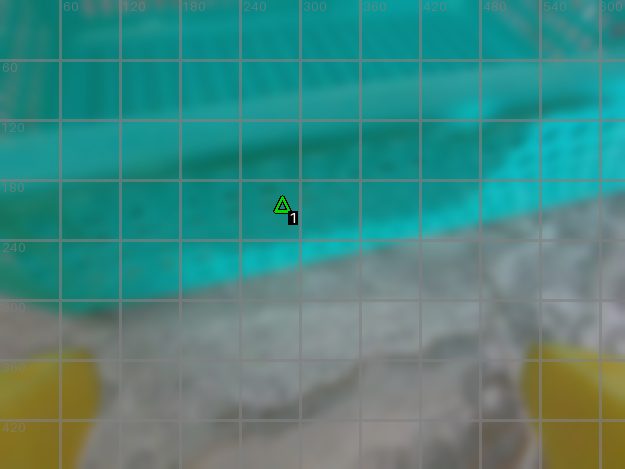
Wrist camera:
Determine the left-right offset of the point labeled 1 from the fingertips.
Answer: left by 7 mm
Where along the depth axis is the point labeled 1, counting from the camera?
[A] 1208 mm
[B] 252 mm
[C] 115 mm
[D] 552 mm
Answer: C
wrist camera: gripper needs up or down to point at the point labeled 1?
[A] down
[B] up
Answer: B
